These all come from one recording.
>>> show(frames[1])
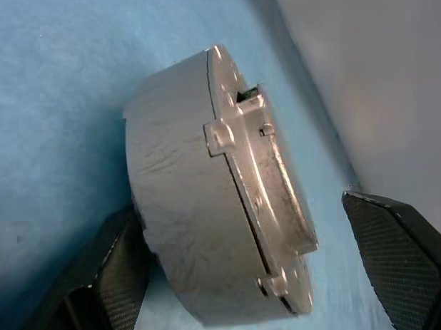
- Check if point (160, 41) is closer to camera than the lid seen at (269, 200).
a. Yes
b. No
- b
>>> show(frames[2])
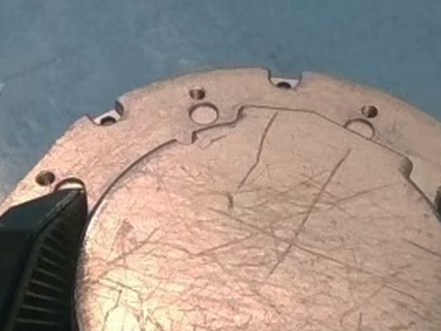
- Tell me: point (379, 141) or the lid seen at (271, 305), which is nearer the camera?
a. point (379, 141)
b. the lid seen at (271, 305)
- b
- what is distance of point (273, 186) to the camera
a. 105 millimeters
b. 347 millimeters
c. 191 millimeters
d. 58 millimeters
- a
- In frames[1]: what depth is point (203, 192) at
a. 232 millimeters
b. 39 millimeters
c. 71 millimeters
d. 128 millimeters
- c
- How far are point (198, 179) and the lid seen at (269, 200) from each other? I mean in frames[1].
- 21 millimeters
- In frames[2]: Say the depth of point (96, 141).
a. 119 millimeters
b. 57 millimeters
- a
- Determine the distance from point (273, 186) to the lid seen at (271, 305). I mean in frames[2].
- 21 millimeters
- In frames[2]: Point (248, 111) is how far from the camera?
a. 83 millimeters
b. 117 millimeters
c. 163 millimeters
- b
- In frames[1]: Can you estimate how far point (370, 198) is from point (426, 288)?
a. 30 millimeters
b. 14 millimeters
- a
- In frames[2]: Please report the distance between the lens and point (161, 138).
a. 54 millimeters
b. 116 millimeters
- b
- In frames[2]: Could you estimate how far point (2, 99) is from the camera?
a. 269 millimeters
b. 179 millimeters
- b
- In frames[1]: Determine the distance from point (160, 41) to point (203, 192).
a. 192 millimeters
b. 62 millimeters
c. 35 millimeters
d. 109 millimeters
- d
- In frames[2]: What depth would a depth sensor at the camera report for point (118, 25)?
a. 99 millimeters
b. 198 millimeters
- b
